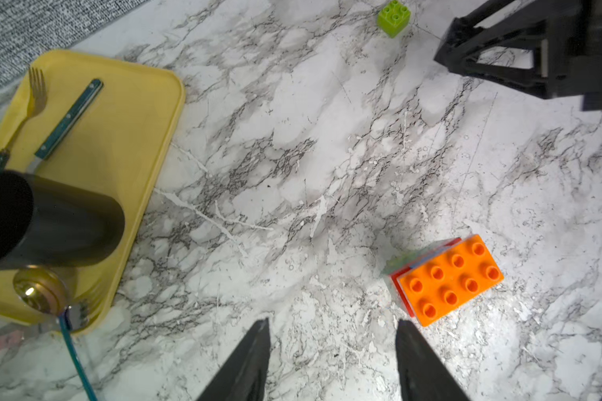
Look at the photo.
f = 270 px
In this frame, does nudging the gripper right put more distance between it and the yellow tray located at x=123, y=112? yes
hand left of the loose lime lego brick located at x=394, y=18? yes
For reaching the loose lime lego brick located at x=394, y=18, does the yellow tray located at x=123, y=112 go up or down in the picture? up
